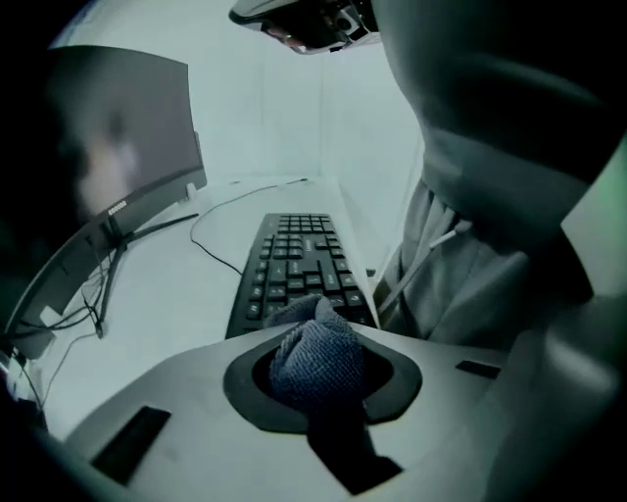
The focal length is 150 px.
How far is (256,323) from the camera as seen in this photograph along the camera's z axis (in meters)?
0.125

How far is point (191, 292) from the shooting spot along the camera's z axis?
0.529 feet

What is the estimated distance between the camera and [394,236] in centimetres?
91.5

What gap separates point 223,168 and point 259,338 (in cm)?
90.4

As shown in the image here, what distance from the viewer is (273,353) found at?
71 millimetres

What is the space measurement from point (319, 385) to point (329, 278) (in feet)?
0.361

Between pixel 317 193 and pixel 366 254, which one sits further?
pixel 366 254

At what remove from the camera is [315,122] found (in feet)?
1.826

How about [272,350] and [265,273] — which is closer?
[272,350]

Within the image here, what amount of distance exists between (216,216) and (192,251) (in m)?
0.143

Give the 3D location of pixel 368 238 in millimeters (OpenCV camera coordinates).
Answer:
(354, -76, 945)

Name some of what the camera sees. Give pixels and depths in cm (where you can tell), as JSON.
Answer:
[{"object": "bunched blue-grey cloth", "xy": [313, 365]}, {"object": "keyboard", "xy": [299, 257], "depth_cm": 18.9}]

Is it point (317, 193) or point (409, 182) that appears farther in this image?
point (409, 182)

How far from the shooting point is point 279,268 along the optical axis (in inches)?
6.75

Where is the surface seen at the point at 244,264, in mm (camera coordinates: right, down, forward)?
(-105, 21, 206)

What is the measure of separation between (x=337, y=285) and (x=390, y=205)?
816 millimetres

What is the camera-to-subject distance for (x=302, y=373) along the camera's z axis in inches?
2.38

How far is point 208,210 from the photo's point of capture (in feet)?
1.195
